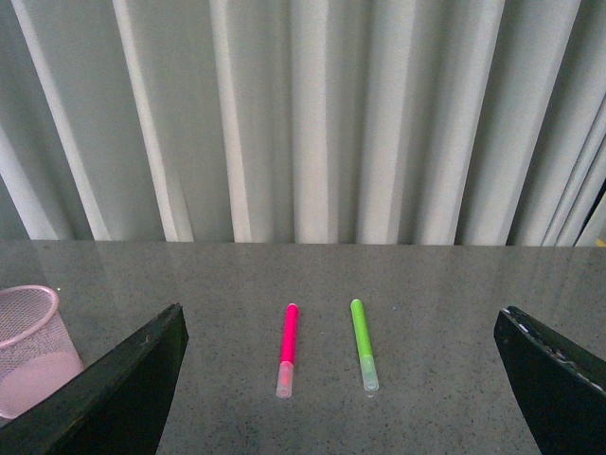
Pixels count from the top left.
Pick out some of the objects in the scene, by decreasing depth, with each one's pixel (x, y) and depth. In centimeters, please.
1. green marker: [370, 381], 39.5 cm
2. pink marker: [284, 385], 39.0 cm
3. pink mesh cup: [38, 354], 33.4 cm

